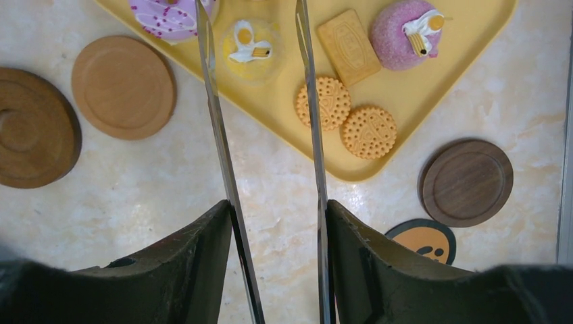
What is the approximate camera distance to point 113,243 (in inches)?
11.85

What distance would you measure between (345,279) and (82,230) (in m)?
0.304

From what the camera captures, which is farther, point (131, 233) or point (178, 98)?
point (131, 233)

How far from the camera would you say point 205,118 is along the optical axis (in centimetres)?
26.9

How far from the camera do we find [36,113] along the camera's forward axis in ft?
0.849

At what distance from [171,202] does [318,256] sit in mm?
161

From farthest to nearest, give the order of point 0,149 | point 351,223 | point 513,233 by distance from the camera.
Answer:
point 513,233 > point 0,149 > point 351,223

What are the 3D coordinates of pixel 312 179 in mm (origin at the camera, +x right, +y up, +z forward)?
(25, -15, 285)

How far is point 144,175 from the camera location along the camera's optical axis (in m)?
0.282

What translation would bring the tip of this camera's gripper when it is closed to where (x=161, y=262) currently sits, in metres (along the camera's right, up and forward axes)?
(-0.026, -0.003, -0.079)

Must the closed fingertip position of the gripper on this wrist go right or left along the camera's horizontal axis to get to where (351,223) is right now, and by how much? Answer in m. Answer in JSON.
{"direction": "right", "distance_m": 0.028}

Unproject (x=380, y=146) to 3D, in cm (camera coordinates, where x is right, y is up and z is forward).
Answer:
(8.4, 1.5, 26.3)

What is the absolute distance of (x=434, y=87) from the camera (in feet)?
0.855

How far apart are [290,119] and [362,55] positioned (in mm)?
82

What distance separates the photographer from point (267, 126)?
265mm

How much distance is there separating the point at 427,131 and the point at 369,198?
83 millimetres

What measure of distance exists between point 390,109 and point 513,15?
0.130 metres

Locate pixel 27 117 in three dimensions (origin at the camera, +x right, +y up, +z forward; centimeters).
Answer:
(-23.5, 4.2, 26.1)

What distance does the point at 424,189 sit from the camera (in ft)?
0.922

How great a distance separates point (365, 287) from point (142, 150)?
0.848ft

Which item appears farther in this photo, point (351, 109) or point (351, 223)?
point (351, 109)

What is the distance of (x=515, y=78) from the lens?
0.263 metres

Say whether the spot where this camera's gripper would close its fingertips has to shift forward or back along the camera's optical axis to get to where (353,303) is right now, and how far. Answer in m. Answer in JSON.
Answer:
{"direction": "back", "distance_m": 0.058}

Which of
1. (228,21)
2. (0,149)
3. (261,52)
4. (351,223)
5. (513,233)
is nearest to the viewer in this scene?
(351,223)

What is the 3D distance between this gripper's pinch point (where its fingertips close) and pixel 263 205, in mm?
146

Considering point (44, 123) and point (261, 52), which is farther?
point (44, 123)

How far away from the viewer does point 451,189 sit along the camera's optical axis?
0.926 feet
